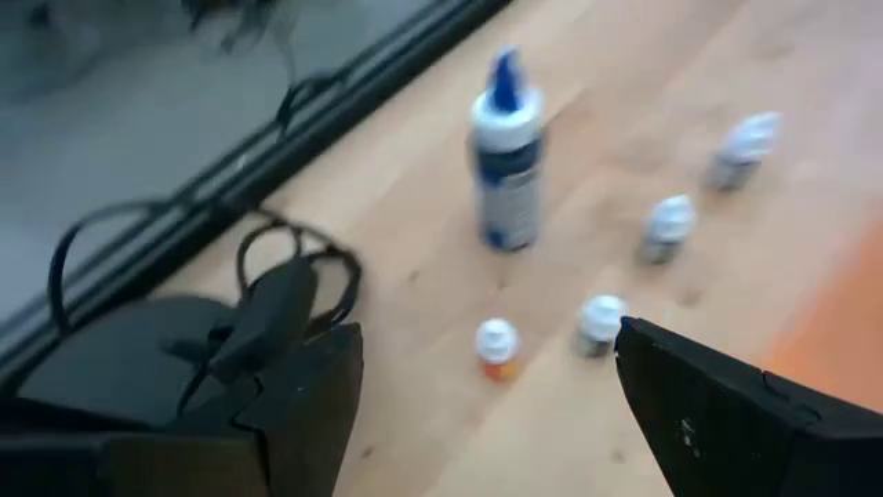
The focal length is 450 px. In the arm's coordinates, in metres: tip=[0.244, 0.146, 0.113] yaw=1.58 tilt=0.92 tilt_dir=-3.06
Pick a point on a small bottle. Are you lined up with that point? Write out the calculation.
Small bottle: at (498, 336)
Going straight down, the gripper lands at: (492, 431)
Offset right in the image ≈ 0.004 m
Offset up in the image ≈ 0.033 m
Image right, in the arm's axes = (cos(yaw), sin(yaw)) = (cos(1.58), sin(1.58)) = (-0.009, 1.000)
Image up, in the arm's axes = (-sin(yaw), cos(yaw)) = (-1.000, -0.009)
Move = offset right × image right + offset up × image up = 0.004 × (-0.009, 1.000) + 0.033 × (-1.000, -0.009) = (-0.033, 0.004) m
Goal = tip + move = (0.244, 0.146) + (-0.033, 0.004) = (0.211, 0.150) m
Length of the move = √((-0.033)² + 0.004²) = 0.033 m
Lined up (within 0.02 m)? 0.033 ≥ 0.02, so no
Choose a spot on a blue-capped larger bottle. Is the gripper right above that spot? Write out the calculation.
Blue-capped larger bottle: at (507, 109)
Going straight down, the gripper lands at: (492, 431)
Offset right in the image ≈ 0.013 m
Offset up in the image ≈ 0.109 m
Image right, in the arm's axes = (cos(yaw), sin(yaw)) = (cos(1.58), sin(1.58)) = (-0.009, 1.000)
Image up, in the arm's axes = (-sin(yaw), cos(yaw)) = (-1.000, -0.009)
Move = offset right × image right + offset up × image up = 0.013 × (-0.009, 1.000) + 0.109 × (-1.000, -0.009) = (-0.109, 0.012) m
Goal = tip + move = (0.244, 0.146) + (-0.109, 0.012) = (0.135, 0.158) m
Length of the move = √((-0.109)² + 0.012²) = 0.110 m
Lined up (within 0.02 m)? 0.110 ≥ 0.02, so no
